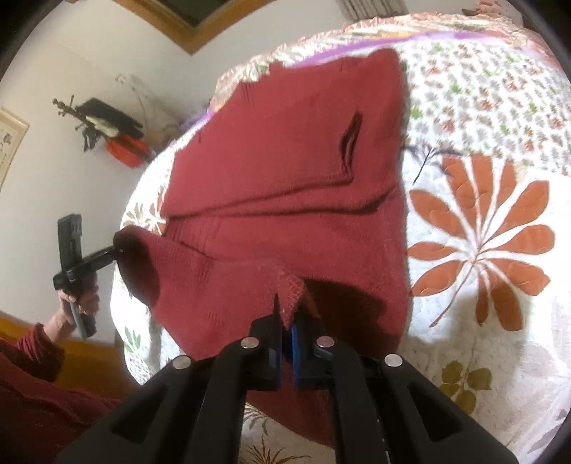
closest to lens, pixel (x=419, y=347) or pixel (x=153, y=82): pixel (x=419, y=347)
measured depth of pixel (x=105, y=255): 28.1 cm
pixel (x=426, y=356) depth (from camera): 13.3 cm
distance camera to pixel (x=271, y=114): 27.4 cm
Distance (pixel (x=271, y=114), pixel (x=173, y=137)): 239.1 cm
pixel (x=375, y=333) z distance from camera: 15.4 cm
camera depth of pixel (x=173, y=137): 203.8 cm
